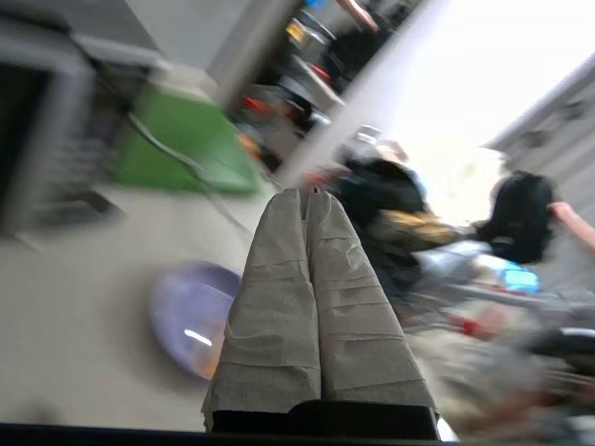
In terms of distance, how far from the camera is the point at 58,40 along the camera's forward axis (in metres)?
0.372

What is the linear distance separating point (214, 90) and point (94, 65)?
2.197ft

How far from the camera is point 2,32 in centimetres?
33.1

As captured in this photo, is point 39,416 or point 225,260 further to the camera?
point 225,260

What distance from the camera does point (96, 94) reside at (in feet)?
1.299

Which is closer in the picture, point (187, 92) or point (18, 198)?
point (18, 198)

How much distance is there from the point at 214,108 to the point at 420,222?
69.4cm

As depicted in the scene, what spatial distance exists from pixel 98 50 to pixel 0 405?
37.6 centimetres

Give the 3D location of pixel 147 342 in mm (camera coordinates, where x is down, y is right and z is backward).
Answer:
(164, -205, -544)

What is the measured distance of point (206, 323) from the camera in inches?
24.44

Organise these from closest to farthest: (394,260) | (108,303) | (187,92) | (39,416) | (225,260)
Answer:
1. (39,416)
2. (108,303)
3. (225,260)
4. (187,92)
5. (394,260)

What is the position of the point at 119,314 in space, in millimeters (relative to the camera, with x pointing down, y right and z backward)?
(125, -245, -543)

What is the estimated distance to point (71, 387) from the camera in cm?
44.3

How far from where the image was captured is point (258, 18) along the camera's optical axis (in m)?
0.944

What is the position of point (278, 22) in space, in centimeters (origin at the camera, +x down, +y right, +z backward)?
(-47.5, -4.7, -98.0)

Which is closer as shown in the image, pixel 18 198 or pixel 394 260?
pixel 18 198

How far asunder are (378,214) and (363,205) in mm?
57

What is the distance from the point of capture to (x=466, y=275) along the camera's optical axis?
1.202m

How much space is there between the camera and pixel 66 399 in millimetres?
433

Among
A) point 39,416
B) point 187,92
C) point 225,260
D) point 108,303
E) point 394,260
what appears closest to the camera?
point 39,416

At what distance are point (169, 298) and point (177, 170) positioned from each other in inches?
11.03

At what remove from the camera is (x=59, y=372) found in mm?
446

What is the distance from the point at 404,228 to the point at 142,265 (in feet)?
2.703
